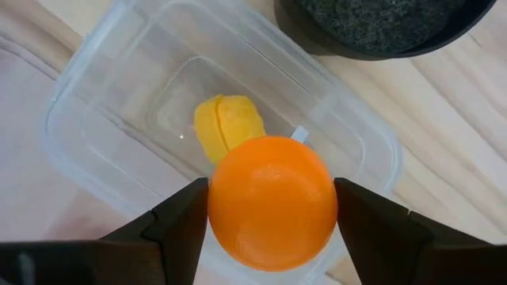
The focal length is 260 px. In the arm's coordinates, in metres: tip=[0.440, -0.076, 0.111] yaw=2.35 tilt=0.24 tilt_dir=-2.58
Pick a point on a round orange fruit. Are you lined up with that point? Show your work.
Round orange fruit: at (271, 201)
Going straight down, the gripper lands at: (276, 188)
Offset right in the image ≈ -0.005 m
Offset up in the image ≈ 0.002 m
Image right, in the arm's axes = (cos(yaw), sin(yaw)) = (cos(2.35), sin(2.35)) = (-0.703, 0.711)
Image up, in the arm's axes = (-sin(yaw), cos(yaw)) = (-0.711, -0.703)
Move = offset right · image right + offset up · image up = -0.005 · (-0.703, 0.711) + 0.002 · (-0.711, -0.703) = (0.002, -0.005) m
New position = tip + move = (0.440, -0.076) + (0.002, -0.005) = (0.442, -0.081) m
Length of the move = √(0.002² + (-0.005)²) = 0.005 m
Lined up (within 0.02 m)? 0.005 < 0.02, so yes
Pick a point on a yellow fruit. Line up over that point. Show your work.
Yellow fruit: at (228, 125)
Going straight down, the gripper lands at: (276, 188)
Offset right in the image ≈ -0.022 m
Offset up in the image ≈ 0.023 m
Image right, in the arm's axes = (cos(yaw), sin(yaw)) = (cos(2.35), sin(2.35)) = (-0.703, 0.711)
Image up, in the arm's axes = (-sin(yaw), cos(yaw)) = (-0.711, -0.703)
Move = offset right · image right + offset up · image up = -0.022 · (-0.703, 0.711) + 0.023 · (-0.711, -0.703) = (-0.001, -0.032) m
New position = tip + move = (0.440, -0.076) + (-0.001, -0.032) = (0.439, -0.108) m
Length of the move = √((-0.001)² + (-0.032)²) = 0.032 m
Lined up already (within 0.02 m)? 0.032 ≥ 0.02, so no
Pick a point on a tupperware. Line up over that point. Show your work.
Tupperware: at (80, 119)
Going straight down, the gripper lands at: (276, 188)
Offset right in the image ≈ -0.142 m
Offset up in the image ≈ 0.027 m
Image right, in the arm's axes = (cos(yaw), sin(yaw)) = (cos(2.35), sin(2.35)) = (-0.703, 0.711)
Image up, in the arm's axes = (-sin(yaw), cos(yaw)) = (-0.711, -0.703)
Move = offset right · image right + offset up · image up = -0.142 · (-0.703, 0.711) + 0.027 · (-0.711, -0.703) = (0.081, -0.120) m
New position = tip + move = (0.440, -0.076) + (0.081, -0.120) = (0.521, -0.196) m
Length of the move = √(0.081² + (-0.120)²) = 0.145 m
Lined up already (within 0.02 m)? 0.145 ≥ 0.02, so no
